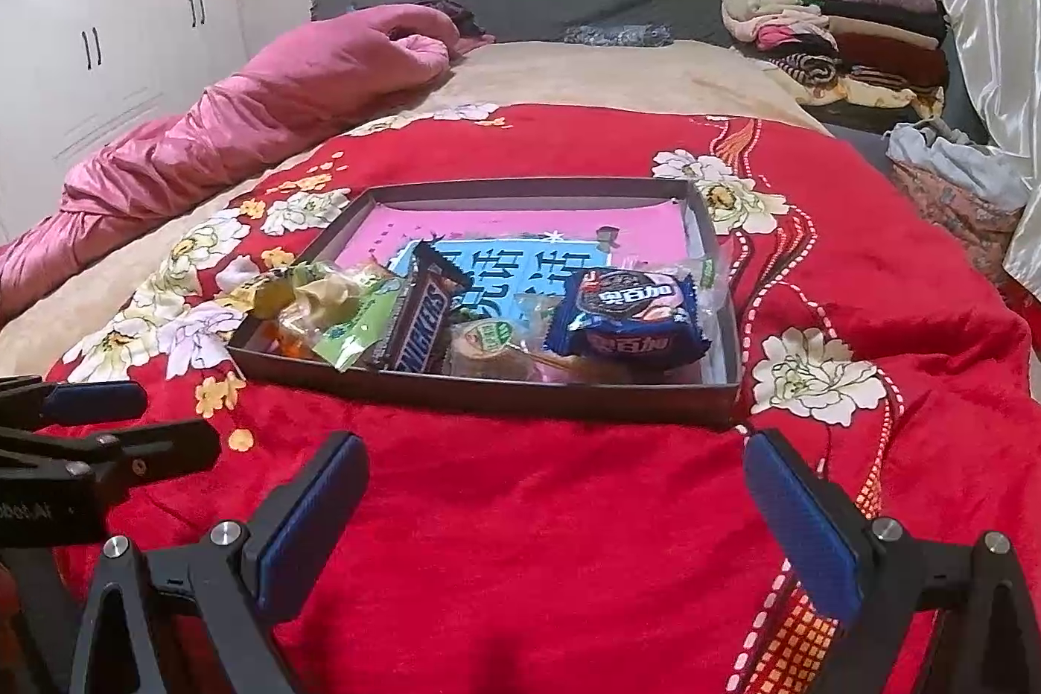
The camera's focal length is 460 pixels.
Which direction word would mislead someone about where the green packet located at 355,336 is relative to the Oreo packet located at 616,316, right or left? Right
In a vertically flipped version of this photo, is the green packet located at 355,336 on the right or left? Left
